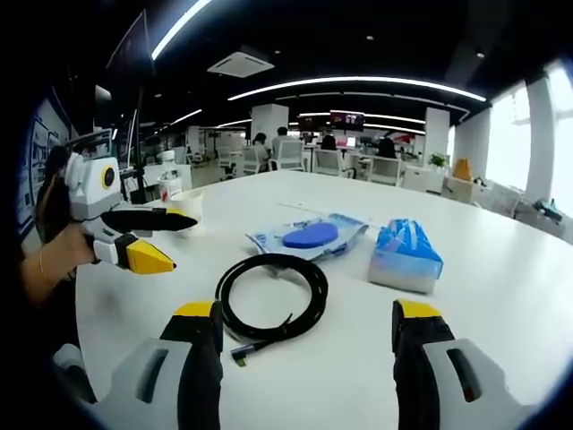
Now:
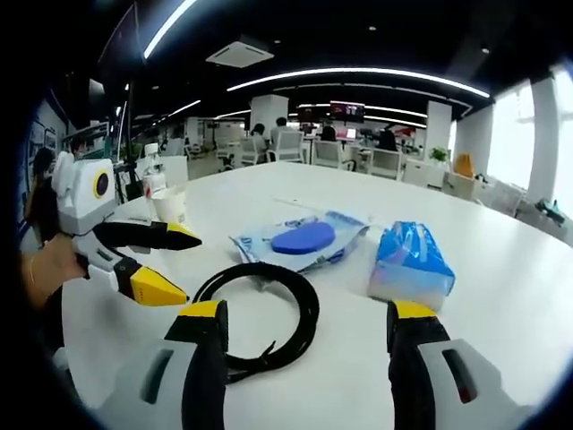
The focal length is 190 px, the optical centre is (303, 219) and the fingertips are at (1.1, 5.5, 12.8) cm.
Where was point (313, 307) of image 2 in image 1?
[323, 286]
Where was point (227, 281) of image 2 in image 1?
[246, 270]
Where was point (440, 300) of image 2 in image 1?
[431, 283]
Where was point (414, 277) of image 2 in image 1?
[407, 262]
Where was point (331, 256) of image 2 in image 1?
[335, 249]
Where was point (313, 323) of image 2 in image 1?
[324, 299]
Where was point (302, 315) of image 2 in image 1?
[313, 295]
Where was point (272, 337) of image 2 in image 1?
[289, 310]
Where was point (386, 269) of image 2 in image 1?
[382, 256]
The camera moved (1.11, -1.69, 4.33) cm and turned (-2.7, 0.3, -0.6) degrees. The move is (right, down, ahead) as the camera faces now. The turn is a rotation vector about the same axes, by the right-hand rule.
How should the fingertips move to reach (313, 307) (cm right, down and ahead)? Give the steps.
Match in image 1: (323, 286)
Lens distortion: too large to triangulate
Depth by eye ≈ 16.7 cm
Right of the camera ≈ 1.0 cm
Down from the camera ≈ 8.4 cm
Offset = (right, down, depth) - fingertips = (1.0, 8.4, 16.7) - (1.1, 5.5, 12.8) = (-0.1, 2.9, 3.9) cm
Is that point where the fingertips would close? no
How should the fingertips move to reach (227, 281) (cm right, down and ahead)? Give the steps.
Match in image 1: (246, 270)
Lens distortion: too large to triangulate
Depth by eye ≈ 20.0 cm
Right of the camera ≈ -8.7 cm
Down from the camera ≈ 7.3 cm
Offset = (right, down, depth) - fingertips = (-8.7, 7.3, 20.0) - (1.1, 5.5, 12.8) = (-9.8, 1.8, 7.2) cm
Is that point where the fingertips would close? no
